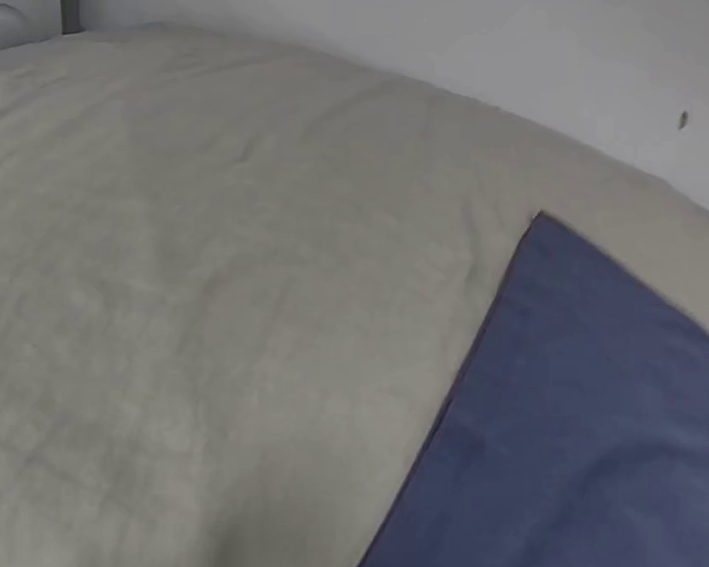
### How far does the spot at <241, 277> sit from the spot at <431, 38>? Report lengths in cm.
104.0 centimetres

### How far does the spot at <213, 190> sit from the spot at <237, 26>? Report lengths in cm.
102.8 centimetres

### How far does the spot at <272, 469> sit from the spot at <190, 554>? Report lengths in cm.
4.8 centimetres

